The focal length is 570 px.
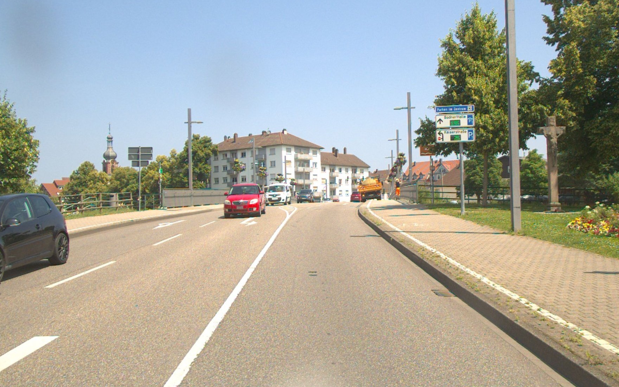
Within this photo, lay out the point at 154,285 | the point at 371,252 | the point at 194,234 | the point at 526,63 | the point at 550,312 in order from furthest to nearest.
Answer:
the point at 526,63 > the point at 194,234 > the point at 371,252 > the point at 154,285 > the point at 550,312

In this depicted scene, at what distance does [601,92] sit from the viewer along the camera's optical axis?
27.7m

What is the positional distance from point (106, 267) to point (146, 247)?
3260mm

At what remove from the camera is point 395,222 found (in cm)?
1986

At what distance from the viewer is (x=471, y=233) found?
15001mm

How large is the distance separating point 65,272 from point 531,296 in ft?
27.2

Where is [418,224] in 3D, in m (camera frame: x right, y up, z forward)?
(3.61, -0.97, 18.67)

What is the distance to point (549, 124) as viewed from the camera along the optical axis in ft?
81.6

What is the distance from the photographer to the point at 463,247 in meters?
12.2

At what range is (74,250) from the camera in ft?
41.0

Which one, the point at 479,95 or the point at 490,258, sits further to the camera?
the point at 479,95

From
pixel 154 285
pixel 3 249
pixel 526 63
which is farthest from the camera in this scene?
pixel 526 63

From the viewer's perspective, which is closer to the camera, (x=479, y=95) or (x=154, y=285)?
(x=154, y=285)

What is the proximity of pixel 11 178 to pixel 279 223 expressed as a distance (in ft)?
37.8

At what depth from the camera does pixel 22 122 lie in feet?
80.1

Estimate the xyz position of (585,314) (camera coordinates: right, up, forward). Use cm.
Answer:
(300, -125, 611)

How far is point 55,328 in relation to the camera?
20.8 ft

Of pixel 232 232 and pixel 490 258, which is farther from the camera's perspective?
pixel 232 232

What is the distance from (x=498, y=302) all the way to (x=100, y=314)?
4.92m

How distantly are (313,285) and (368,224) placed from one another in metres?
12.9

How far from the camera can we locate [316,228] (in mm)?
19371

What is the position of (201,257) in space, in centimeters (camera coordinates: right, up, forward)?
(-234, -132, 1245)

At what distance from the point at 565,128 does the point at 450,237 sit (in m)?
14.4
